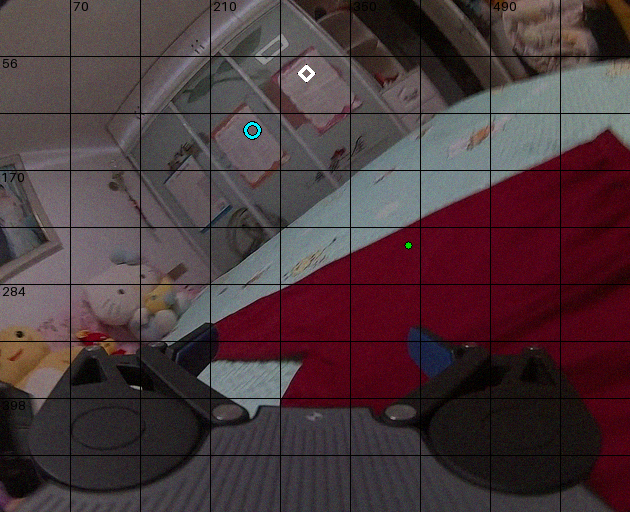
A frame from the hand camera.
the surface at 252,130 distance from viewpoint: 7.4 feet
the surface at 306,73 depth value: 6.5 feet
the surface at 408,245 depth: 1.2 feet
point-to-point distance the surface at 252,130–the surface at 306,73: 2.2 feet
